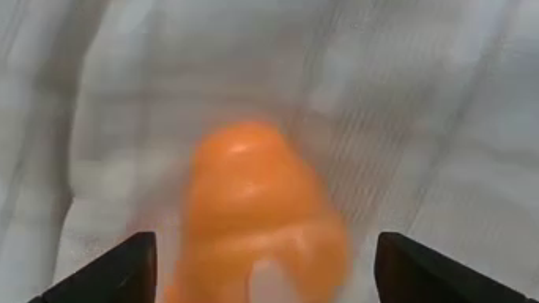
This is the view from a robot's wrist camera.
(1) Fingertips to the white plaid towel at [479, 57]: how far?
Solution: About 6 cm
